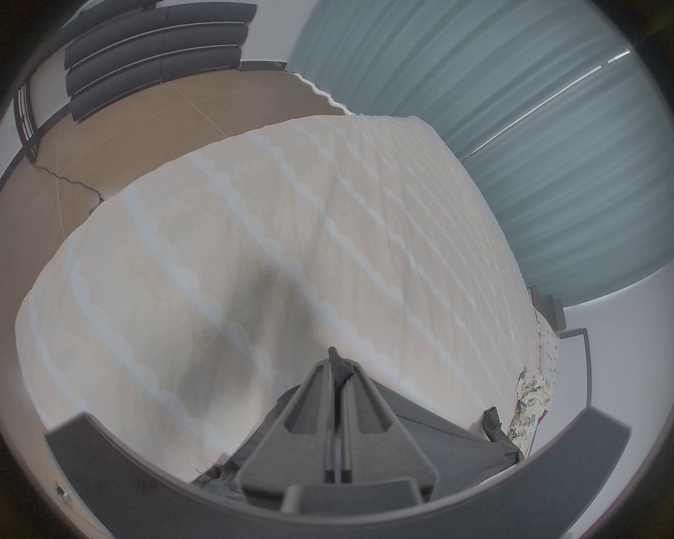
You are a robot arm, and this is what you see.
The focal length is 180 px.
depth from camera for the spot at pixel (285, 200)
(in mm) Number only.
181

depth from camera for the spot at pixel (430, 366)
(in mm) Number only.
216

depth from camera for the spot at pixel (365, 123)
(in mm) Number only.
346

